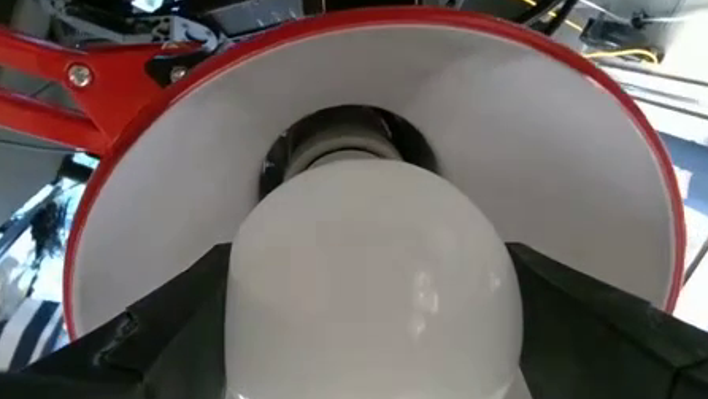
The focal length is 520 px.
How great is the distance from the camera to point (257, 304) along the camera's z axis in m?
0.089

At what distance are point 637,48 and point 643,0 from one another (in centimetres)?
38.3

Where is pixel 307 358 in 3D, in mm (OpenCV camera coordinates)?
(-8, 27, 88)

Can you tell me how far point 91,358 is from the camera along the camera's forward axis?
60 millimetres

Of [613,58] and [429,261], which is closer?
[429,261]

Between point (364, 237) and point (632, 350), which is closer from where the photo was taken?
point (632, 350)

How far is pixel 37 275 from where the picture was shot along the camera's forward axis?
7.183 ft

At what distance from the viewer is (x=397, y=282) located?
9.0 centimetres

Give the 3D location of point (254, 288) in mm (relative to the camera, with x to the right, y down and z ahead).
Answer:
(-18, 16, 90)

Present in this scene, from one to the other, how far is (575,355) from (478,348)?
0.052ft

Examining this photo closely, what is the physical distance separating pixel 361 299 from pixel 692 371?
47 mm

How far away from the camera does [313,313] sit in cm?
8.9

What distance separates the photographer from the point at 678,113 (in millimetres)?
1362

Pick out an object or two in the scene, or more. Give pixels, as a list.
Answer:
- red lamp shade (602, 145)

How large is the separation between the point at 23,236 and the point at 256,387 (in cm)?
250.1

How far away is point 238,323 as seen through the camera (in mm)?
90

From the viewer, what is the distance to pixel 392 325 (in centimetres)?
8.9

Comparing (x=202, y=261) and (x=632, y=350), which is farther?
(x=202, y=261)
